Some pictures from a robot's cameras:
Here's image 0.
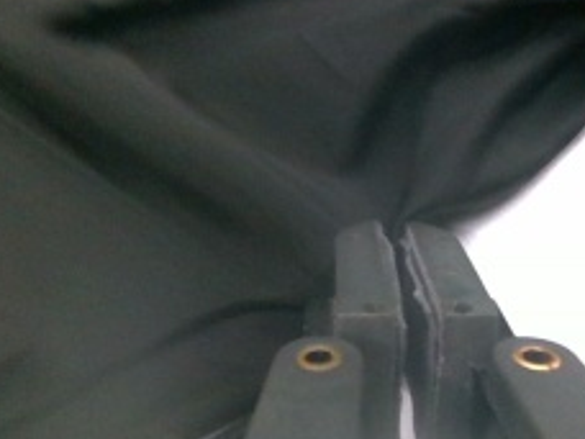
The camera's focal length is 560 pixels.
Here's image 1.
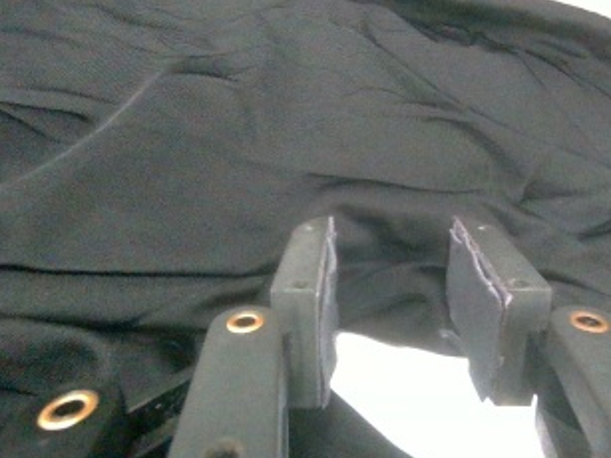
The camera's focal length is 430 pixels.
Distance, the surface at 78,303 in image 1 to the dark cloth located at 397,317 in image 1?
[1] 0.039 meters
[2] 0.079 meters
[2] 0.079 meters
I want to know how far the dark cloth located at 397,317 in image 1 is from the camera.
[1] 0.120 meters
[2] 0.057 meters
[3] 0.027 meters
[1] 0.120 meters
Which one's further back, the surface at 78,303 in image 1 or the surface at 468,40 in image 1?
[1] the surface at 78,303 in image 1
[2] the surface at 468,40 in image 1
[2] the surface at 468,40 in image 1
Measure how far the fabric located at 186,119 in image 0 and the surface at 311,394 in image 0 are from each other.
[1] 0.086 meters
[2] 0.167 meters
[1] 0.086 meters
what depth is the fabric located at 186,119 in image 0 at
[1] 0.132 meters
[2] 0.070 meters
[1] 0.132 meters
